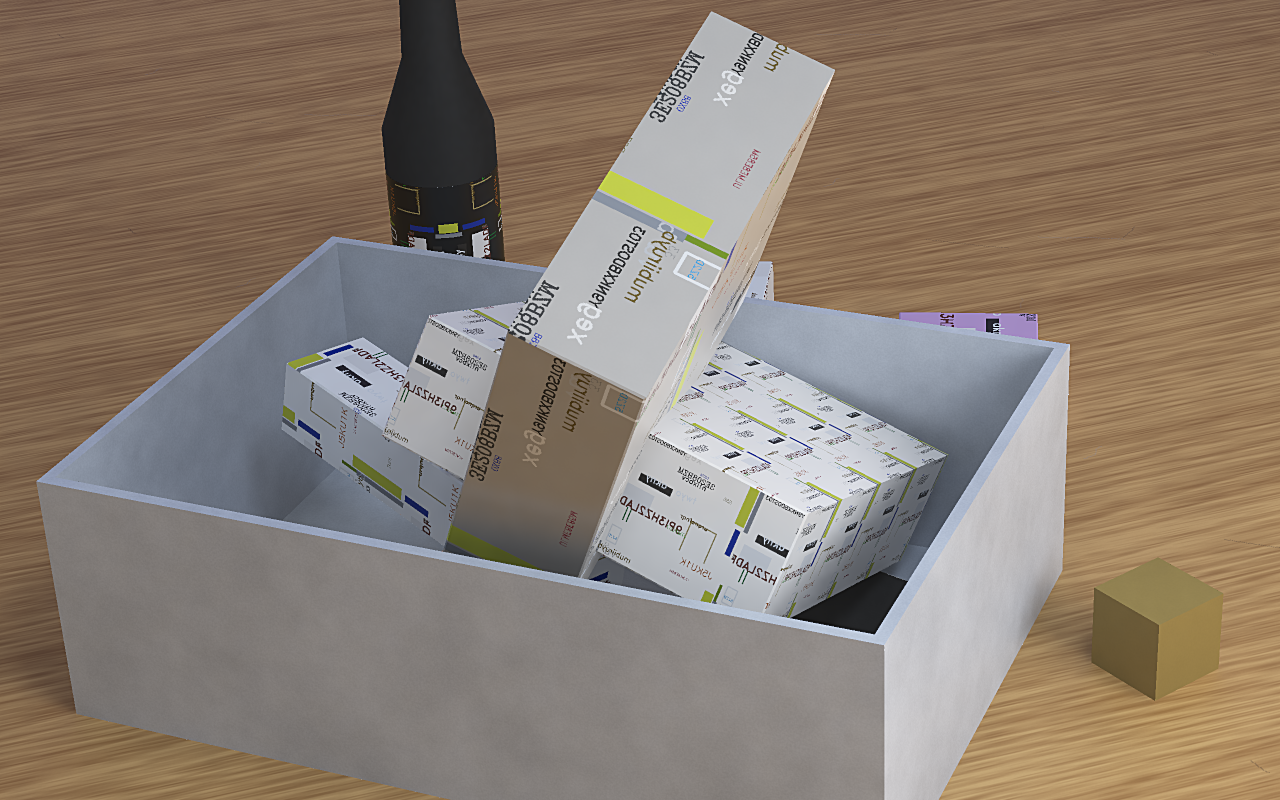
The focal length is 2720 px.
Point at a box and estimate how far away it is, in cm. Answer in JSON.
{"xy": [635, 300], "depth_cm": 102.8}
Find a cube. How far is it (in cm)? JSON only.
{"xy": [1156, 628], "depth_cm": 116.9}
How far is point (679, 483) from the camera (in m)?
1.088
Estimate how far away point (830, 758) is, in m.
1.053
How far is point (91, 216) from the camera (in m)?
1.698
